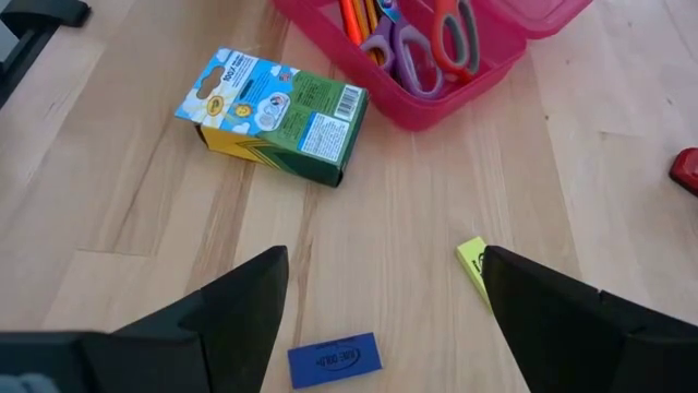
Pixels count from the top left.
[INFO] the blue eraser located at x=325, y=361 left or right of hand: Left.
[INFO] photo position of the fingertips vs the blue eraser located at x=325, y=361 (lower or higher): Higher.
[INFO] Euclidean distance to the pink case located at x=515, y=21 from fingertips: 11.2 inches.
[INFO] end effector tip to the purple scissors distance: 9.7 inches.
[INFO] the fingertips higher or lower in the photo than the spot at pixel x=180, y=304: Higher.
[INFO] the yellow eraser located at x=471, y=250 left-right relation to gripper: Right.
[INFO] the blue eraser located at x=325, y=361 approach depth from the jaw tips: 2.1 inches.
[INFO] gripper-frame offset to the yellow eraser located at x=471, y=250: Right 2.8 inches, down 2.3 inches, forward 4.4 inches.
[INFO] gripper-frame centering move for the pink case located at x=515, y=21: Right 5.1 inches, up 3.6 inches.
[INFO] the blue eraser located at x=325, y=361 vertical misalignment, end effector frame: Down 3.8 inches.
